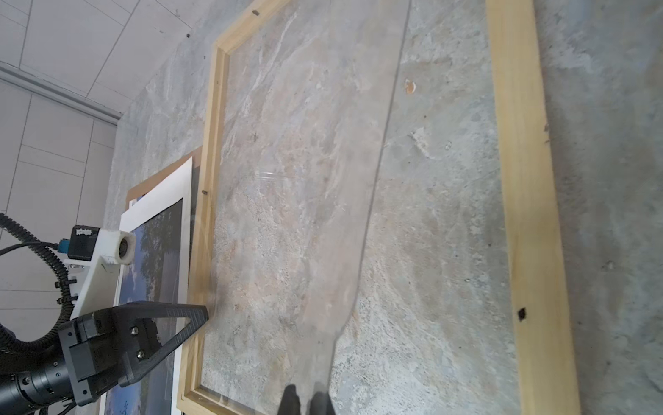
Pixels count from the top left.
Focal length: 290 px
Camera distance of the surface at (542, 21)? 178 millimetres, roughly.
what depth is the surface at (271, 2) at 351 millimetres, roughly.
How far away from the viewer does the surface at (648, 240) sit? Approximately 130 millimetres.
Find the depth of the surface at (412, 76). The camera is 219 millimetres from the surface at (412, 76).
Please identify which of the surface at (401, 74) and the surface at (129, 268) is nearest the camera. The surface at (401, 74) is in front.
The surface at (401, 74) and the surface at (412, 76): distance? Roughly 9 millimetres in a straight line.
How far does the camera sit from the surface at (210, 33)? It's about 468 millimetres away.
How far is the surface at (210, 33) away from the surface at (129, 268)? It's about 405 millimetres.
